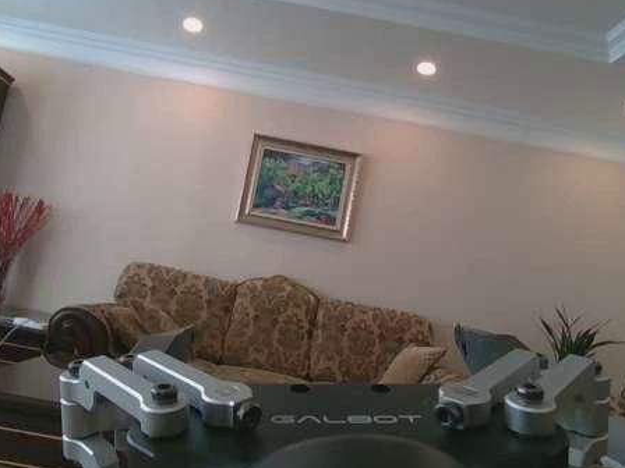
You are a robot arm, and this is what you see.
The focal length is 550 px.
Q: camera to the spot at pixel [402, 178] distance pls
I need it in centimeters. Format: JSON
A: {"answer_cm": 386.8}
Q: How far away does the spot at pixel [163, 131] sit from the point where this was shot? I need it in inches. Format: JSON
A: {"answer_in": 149.4}
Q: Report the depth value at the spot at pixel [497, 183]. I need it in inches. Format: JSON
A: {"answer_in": 153.9}
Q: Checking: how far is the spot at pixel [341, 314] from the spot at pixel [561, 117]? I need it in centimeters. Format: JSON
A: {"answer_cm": 212.3}
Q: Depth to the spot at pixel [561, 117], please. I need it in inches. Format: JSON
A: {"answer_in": 152.6}
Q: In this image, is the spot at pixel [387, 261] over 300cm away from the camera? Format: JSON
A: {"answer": true}
